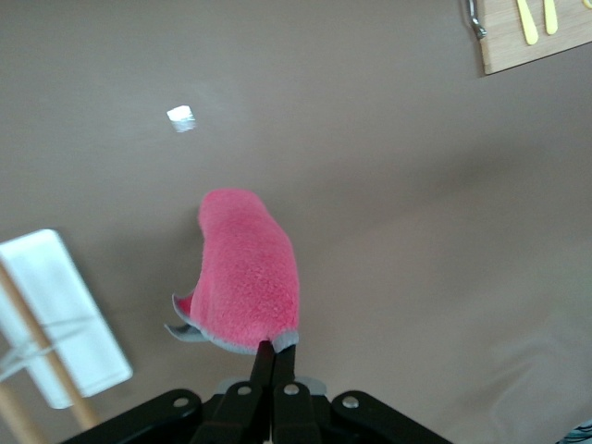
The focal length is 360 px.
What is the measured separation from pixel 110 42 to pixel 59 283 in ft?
1.056

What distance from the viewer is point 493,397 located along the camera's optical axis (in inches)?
30.25

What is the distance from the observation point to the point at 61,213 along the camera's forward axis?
465mm

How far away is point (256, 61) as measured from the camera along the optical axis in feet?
1.652

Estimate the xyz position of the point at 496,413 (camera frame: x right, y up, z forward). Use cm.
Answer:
(43.4, -41.1, 78.0)

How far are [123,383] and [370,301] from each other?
41.3 cm

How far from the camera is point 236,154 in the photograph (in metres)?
0.518

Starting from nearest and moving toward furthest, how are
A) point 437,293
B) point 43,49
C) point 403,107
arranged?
point 43,49, point 403,107, point 437,293

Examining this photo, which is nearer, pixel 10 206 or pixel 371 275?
pixel 10 206

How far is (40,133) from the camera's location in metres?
0.443

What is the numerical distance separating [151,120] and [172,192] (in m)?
0.100

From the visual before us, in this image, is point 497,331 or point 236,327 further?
point 497,331

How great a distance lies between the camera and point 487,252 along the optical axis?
69.0 cm

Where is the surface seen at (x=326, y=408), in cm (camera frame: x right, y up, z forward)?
(0.9, -5.8, 11.4)

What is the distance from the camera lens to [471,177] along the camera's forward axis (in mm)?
648

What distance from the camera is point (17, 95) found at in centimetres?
42.9

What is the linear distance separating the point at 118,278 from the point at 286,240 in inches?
15.05
